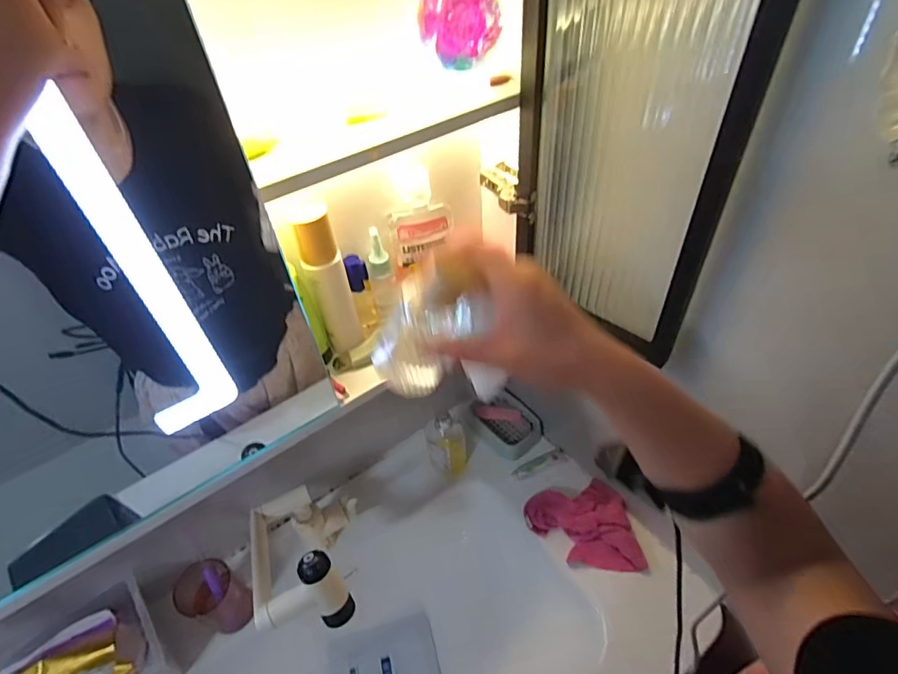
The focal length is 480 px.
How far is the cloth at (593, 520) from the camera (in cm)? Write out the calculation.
Opposite edges: (524, 505), (647, 569)
Actual size: about 20.9 cm
Size in pixels = sqrt((647 - 524)^2 + (569 - 505)^2) = 139 px
Distance = focal length * actual size / size in pixels = 480 * 20.9 / 139 = 72.2 cm
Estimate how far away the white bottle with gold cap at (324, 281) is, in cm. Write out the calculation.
Opposite edges: (304, 209), (350, 350)
Actual size: about 15.5 cm
Size in pixels = sqrt((350 - 304)^2 + (350 - 209)^2) = 148 px
Distance = focal length * actual size / size in pixels = 480 * 15.5 / 148 = 50.3 cm
